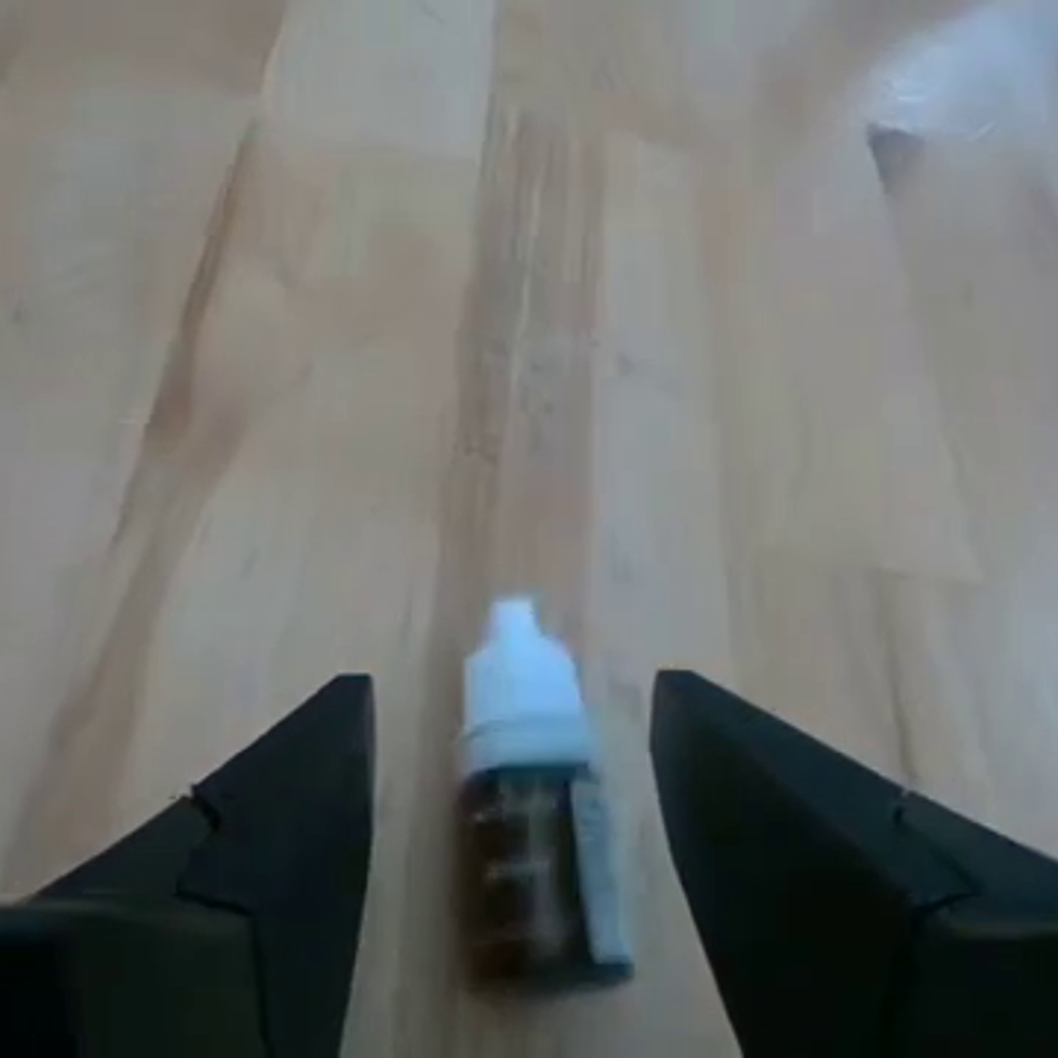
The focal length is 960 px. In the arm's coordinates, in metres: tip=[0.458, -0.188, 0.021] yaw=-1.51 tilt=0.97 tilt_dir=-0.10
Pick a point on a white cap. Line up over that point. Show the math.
White cap: at (521, 695)
Going straight down, the gripper lands at: (493, 723)
Gap right in the image ~ 0.004 m
Gap up in the image ~ 0.004 m
Image right, in the arm's axes = (cos(yaw), sin(yaw)) = (cos(-1.51), sin(-1.51)) = (0.061, -0.998)
Image up, in the arm's axes = (-sin(yaw), cos(yaw)) = (0.998, 0.061)
Move = gap right * image right + gap up * image up = 0.004 * (0.061, -0.998) + 0.004 * (0.998, 0.061) = (0.004, -0.004) m
Goal = tip + move = (0.458, -0.188) + (0.004, -0.004) = (0.462, -0.192) m
Distance to move = sqrt(0.004**2 + (-0.004)**2) = 0.006 m
Lined up before moving (within 0.02 m)? 0.006 < 0.02, so yes
